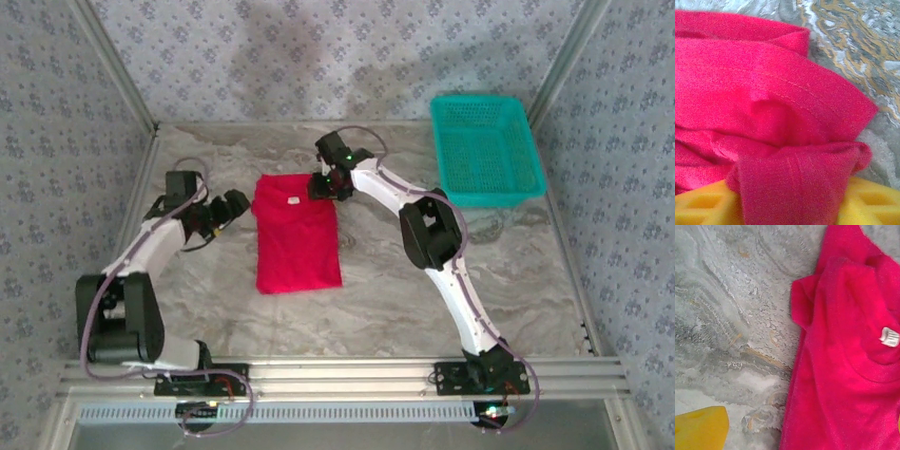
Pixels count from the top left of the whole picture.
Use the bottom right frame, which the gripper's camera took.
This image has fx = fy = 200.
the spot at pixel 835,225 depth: 20 cm.
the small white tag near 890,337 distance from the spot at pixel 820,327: 10 cm.
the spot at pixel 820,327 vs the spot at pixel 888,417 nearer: The spot at pixel 820,327.
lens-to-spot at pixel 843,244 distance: 20 cm.
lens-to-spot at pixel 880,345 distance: 21 cm.
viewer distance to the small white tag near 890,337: 22 cm.
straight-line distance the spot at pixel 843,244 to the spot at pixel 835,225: 2 cm.
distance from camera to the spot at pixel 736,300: 17 cm.
